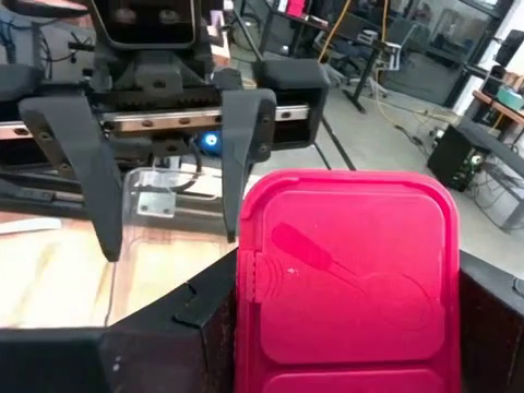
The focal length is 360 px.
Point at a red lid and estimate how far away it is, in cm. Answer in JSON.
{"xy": [349, 314], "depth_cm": 7.3}
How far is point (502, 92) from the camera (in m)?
3.256
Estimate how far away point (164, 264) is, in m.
0.462
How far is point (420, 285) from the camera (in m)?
0.076
